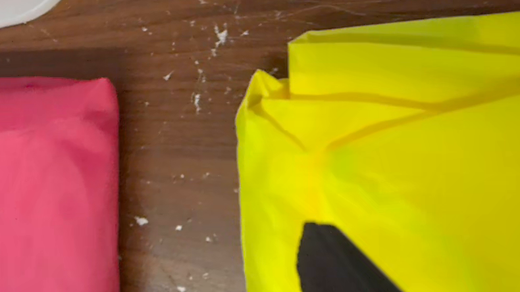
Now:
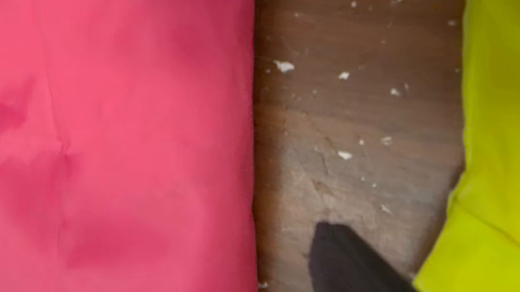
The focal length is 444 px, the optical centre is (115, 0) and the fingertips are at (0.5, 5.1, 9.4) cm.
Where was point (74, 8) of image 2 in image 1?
out of view
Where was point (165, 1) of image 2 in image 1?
[55, 177]
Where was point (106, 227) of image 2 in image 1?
out of view
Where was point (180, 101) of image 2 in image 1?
[63, 255]
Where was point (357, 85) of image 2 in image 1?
[187, 234]
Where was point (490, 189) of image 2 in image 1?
out of view
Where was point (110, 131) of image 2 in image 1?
[10, 281]
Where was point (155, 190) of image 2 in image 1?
out of view
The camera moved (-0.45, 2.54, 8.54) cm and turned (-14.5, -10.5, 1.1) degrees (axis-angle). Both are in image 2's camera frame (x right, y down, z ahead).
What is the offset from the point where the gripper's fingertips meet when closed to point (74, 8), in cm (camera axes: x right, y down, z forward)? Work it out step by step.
Same point in image 1: out of view, so can't triangulate
Depth ≈ 18.6 cm
Right of the camera = (x − centre x) × depth ÷ focal length = (74 − 115) × 18.6 ÷ 444 = -1.7 cm
Down from the camera = (y − centre y) × depth ÷ focal length = (8 − 0) × 18.6 ÷ 444 = 0.3 cm
Offset = (right, down, depth) − fingertips = (-1.7, 0.3, 18.6) − (0.5, 5.1, 9.4) = (-2.2, -4.8, 9.2) cm
Would closing now pinch that exact spot? no
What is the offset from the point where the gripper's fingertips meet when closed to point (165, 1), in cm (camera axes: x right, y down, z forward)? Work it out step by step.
Same point in image 1: (55, 177)
Lens distortion: small, but non-square pixels can throw off triangulation
Depth ≈ 16.7 cm
Right of the camera = (x − centre x) × depth ÷ focal length = (165 − 115) × 16.7 ÷ 444 = 1.9 cm
Down from the camera = (y − centre y) × depth ÷ focal length = (1 − 0) × 16.7 ÷ 444 = 0.0 cm
Offset = (right, down, depth) − fingertips = (1.9, 0.0, 16.7) − (0.5, 5.1, 9.4) = (1.4, -5.1, 7.3) cm
Would closing now pinch that exact spot? no
